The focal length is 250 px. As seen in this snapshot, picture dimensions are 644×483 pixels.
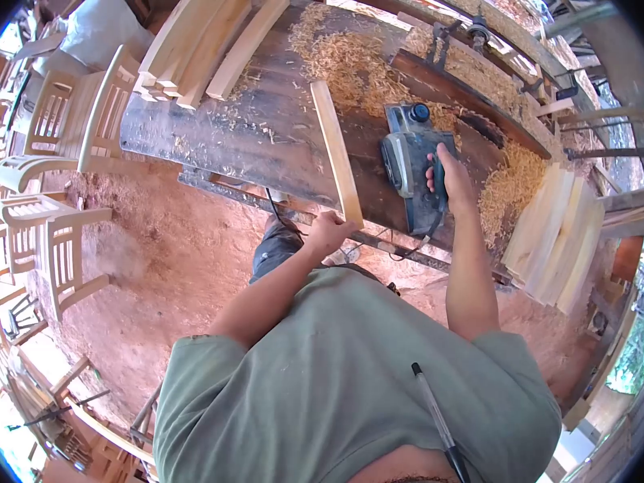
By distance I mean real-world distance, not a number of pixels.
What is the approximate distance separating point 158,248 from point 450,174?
1557 millimetres

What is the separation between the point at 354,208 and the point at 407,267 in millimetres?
912

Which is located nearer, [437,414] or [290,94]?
[437,414]

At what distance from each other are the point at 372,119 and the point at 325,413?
609 mm

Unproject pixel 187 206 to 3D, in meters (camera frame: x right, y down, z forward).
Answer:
(-0.785, -0.208, 1.288)

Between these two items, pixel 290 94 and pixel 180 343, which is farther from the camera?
pixel 290 94

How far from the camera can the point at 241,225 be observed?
52.37 inches

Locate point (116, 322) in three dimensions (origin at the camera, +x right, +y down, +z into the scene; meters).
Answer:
(-1.590, 0.624, 1.337)

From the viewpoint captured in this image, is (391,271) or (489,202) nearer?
(489,202)

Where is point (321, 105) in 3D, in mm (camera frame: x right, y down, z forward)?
(0, -315, 510)

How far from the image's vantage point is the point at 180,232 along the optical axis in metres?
1.303

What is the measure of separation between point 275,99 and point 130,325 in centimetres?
179.2

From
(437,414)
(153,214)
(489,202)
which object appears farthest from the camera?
(153,214)

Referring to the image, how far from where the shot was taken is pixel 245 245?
1345 millimetres

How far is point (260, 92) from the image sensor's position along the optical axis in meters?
0.535

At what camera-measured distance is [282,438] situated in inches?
5.87

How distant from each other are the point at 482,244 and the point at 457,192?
10.6cm

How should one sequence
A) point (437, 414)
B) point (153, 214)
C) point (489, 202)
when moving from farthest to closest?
point (153, 214) > point (489, 202) > point (437, 414)

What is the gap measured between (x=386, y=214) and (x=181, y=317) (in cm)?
144.2

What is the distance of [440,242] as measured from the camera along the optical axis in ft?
2.025

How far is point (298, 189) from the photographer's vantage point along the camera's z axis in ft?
1.949

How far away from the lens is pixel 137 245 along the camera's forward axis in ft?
4.200

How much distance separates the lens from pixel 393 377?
8.41 inches
